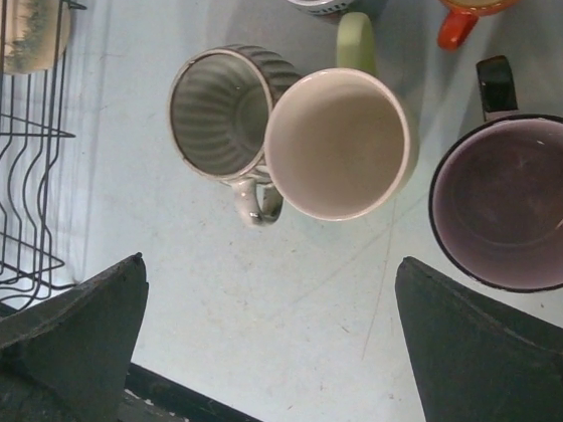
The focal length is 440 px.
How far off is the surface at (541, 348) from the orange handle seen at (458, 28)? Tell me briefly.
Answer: roughly 0.225 m
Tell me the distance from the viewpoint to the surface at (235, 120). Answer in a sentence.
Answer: The camera is 0.361 m from the surface at (235, 120).
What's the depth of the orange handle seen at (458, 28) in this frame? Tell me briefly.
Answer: Roughly 0.249 m from the viewpoint.
